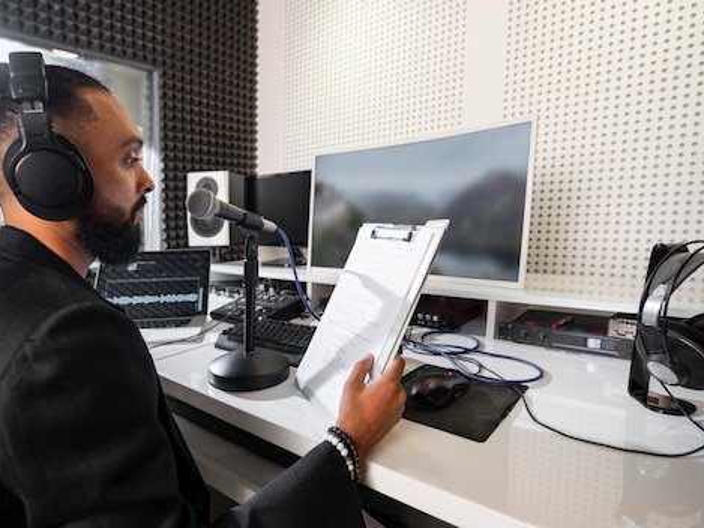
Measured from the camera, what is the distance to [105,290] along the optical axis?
1257 millimetres

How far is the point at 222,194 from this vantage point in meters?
1.97

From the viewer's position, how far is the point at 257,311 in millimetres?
1319

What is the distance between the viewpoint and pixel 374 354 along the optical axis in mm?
714

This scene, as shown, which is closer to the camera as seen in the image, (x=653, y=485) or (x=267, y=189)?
(x=653, y=485)

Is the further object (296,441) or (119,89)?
(119,89)

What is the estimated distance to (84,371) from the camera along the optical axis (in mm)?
430

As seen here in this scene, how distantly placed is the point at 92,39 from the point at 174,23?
466 millimetres

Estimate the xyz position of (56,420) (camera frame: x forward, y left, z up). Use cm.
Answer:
(41, 30, -16)

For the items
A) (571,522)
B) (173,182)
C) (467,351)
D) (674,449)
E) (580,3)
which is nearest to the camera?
(571,522)

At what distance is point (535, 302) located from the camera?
3.62 feet

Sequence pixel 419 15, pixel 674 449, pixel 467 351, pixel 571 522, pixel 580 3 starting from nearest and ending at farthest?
pixel 571 522 < pixel 674 449 < pixel 467 351 < pixel 580 3 < pixel 419 15

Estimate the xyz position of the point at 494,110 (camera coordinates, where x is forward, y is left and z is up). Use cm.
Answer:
(170, -55, 60)

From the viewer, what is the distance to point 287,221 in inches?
75.5

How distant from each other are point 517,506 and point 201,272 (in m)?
1.13

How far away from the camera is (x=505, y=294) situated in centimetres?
116

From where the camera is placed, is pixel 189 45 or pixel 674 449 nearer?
pixel 674 449

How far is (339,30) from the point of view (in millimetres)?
2128

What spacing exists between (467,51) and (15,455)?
188cm

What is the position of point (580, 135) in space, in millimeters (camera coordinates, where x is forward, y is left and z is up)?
(1529, -788, 446)

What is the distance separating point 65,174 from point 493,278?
1017mm

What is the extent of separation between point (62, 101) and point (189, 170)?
1799mm

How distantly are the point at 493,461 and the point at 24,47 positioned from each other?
232 cm
